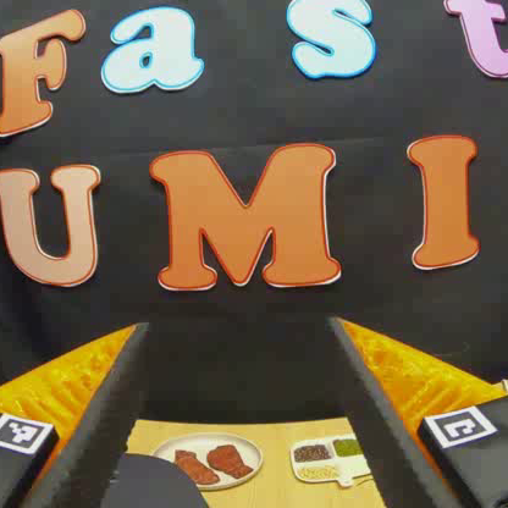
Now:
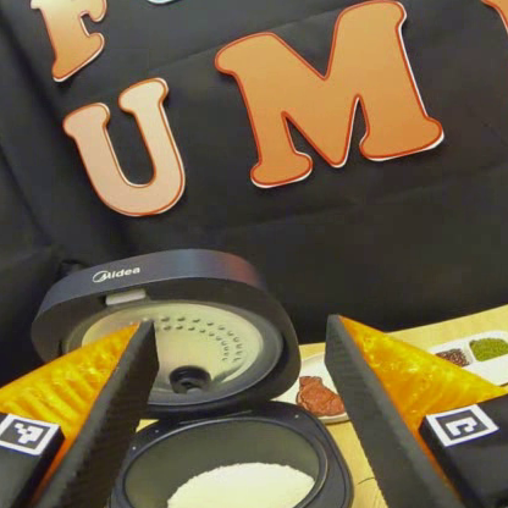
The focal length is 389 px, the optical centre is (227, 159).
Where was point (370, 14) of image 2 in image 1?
[303, 156]
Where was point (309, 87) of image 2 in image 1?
[230, 211]
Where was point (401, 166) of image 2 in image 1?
[295, 294]
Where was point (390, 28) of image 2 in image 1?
[317, 173]
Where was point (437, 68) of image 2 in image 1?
[349, 213]
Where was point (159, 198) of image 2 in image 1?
[68, 273]
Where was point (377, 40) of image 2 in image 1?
[302, 182]
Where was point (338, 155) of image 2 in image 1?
[242, 276]
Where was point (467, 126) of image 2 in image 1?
[363, 268]
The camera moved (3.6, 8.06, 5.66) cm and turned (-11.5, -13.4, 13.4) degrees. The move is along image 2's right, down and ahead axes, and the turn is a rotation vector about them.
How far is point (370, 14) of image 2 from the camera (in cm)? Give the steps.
Same point in image 1: (303, 156)
Lens distortion: too large to triangulate
Depth by eye ≈ 60.2 cm
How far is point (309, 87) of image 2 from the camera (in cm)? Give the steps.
Same point in image 1: (230, 211)
Lens distortion: too large to triangulate
Depth by eye ≈ 66.4 cm
